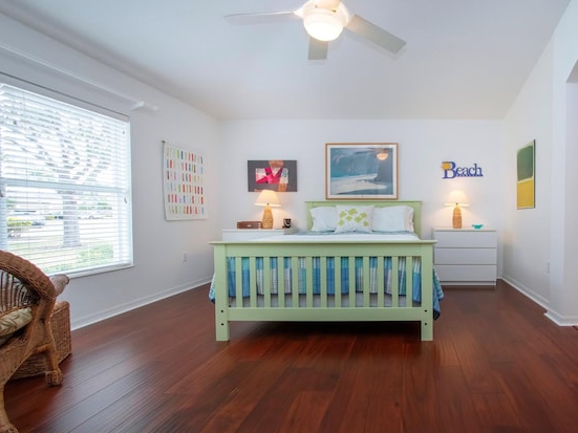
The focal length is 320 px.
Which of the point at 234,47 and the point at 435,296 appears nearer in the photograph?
the point at 435,296

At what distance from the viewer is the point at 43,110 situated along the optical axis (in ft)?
7.65

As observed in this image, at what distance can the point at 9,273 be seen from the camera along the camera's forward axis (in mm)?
1277

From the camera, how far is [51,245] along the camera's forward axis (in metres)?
2.39

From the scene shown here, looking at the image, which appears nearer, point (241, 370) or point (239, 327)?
point (241, 370)

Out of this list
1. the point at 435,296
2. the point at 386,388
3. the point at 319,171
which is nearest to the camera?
the point at 386,388

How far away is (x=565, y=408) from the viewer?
1.41 m

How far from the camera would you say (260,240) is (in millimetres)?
2324

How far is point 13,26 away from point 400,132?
12.9 ft

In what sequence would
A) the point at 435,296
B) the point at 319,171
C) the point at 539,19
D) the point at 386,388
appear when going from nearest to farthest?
1. the point at 386,388
2. the point at 435,296
3. the point at 539,19
4. the point at 319,171

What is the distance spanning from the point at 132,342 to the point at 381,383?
1674 mm

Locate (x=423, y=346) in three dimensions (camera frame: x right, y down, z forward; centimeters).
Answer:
(88, 85, 208)

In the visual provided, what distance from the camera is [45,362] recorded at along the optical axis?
5.55 feet

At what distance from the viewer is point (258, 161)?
14.4 feet

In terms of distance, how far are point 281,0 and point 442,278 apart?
3276mm

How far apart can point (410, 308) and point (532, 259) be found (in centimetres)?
192

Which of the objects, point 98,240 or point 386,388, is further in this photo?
point 98,240

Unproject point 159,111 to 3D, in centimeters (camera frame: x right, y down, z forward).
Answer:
(-137, -112, 337)

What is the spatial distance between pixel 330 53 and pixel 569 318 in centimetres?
302

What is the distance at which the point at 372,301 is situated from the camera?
89.3 inches

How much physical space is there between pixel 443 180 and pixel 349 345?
9.60ft

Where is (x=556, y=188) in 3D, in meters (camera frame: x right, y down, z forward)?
(2.16, -0.23, 2.56)

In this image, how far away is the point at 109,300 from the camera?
2.78 meters
